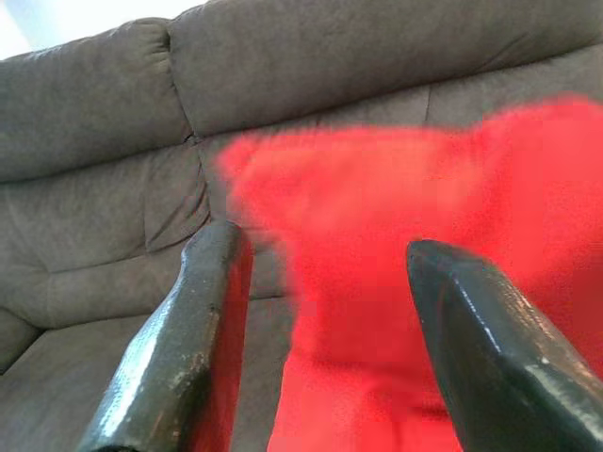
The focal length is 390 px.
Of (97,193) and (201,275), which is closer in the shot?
(201,275)

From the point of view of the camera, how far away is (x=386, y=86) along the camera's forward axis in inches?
23.32

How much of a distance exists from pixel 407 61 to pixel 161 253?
0.553m

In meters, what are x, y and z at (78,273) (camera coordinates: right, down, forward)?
(-0.456, 0.099, 0.771)

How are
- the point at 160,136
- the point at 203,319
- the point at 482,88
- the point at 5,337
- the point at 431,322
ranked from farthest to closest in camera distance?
the point at 5,337 → the point at 160,136 → the point at 482,88 → the point at 431,322 → the point at 203,319

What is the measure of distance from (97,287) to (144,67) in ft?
1.438

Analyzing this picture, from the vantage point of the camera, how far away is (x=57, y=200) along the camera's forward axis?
74.2 centimetres

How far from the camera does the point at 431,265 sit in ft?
0.272

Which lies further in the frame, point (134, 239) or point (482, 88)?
point (134, 239)

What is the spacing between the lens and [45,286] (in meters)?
0.792

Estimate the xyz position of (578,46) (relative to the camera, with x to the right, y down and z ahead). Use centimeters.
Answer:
(40.5, -26.4, 56.4)

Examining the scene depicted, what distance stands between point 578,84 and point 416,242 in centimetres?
64.6

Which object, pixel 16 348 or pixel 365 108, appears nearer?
pixel 365 108

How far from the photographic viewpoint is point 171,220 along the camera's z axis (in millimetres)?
726

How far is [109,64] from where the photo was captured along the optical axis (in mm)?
634

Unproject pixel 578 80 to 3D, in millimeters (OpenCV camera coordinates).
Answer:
(411, -216, 570)

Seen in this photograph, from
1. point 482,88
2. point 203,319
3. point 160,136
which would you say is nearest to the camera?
point 203,319

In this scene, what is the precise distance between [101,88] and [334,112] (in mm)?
392

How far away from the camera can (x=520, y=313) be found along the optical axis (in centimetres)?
6.2

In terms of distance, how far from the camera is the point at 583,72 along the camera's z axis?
1.874ft

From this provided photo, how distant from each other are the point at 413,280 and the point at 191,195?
668 millimetres

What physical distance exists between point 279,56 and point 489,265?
22.71 inches

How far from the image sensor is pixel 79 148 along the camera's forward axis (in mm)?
695
